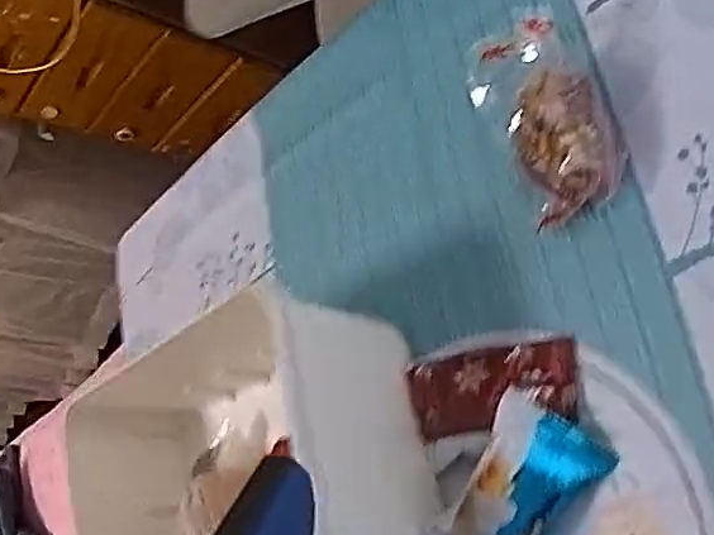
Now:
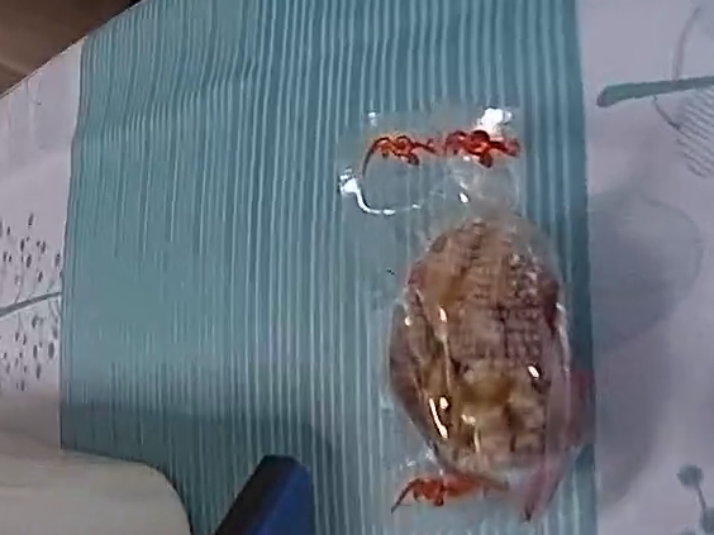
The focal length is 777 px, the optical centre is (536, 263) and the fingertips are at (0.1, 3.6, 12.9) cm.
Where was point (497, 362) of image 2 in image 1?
[569, 116]
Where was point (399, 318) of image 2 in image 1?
[515, 122]
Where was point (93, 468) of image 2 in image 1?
[341, 314]
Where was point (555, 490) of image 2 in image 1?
[617, 187]
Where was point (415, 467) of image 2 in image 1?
[541, 211]
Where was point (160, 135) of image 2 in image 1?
[334, 130]
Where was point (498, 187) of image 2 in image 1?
[550, 51]
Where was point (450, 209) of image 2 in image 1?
[528, 68]
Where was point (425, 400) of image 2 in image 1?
[538, 163]
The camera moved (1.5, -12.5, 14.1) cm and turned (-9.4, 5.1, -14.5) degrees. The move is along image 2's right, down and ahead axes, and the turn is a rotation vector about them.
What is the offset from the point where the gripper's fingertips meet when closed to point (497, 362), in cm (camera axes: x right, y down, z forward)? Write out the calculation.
Same point in image 1: (569, 116)
Lens distortion: small
With the camera's turn undone = (569, 116) rotated by (9.4, -5.1, 14.5) degrees = (554, -15)
Parallax in y = -15 - 362 = -377 px
Pixels from centre = -15 - 263 = -278 px
Depth = (focal length · move down - pixels from centre · move ahead) / parallax = (777 · (-12.5) - (-278) · 14.1) / (-377) = (-9712.5 - (-3919.8)) / (-377) = -5792.7 / (-377) = 15.4 cm
Right of the camera = (x - centre x) · depth / focal length = (497 - 536) · 15.4 / 777 = -0.8 cm
Down from the camera = (y - centre y) · depth / focal length = (362 - 263) · 15.4 / 777 = 2.0 cm
From the fingertips = (right, down, depth) - fingertips = (-0.8, 2.0, 15.4) - (0.1, 3.6, 12.9) = (-0.9, -1.6, 2.5) cm
Would closing now pinch that exact spot? no
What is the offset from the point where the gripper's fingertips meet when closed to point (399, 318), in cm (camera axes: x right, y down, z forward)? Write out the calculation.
Same point in image 1: (515, 122)
Lens distortion: small
With the camera's turn undone = (515, 122) rotated by (9.4, -5.1, 14.5) degrees = (498, -24)
Parallax in y = -24 - 318 = -342 px
Pixels from centre = -24 - 263 = -287 px
Depth = (focal length · move down - pixels from centre · move ahead) / parallax = (777 · (-12.5) - (-287) · 14.1) / (-342) = (-9712.5 - (-4046.7)) / (-342) = -5665.8 / (-342) = 16.6 cm
Right of the camera = (x - centre x) · depth / focal length = (399 - 536) · 16.6 / 777 = -2.9 cm
Down from the camera = (y - centre y) · depth / focal length = (318 - 263) · 16.6 / 777 = 1.2 cm
From the fingertips = (right, down, depth) - fingertips = (-2.9, 1.2, 16.6) - (0.1, 3.6, 12.9) = (-3.0, -2.4, 3.7) cm
Would closing now pinch that exact spot? no
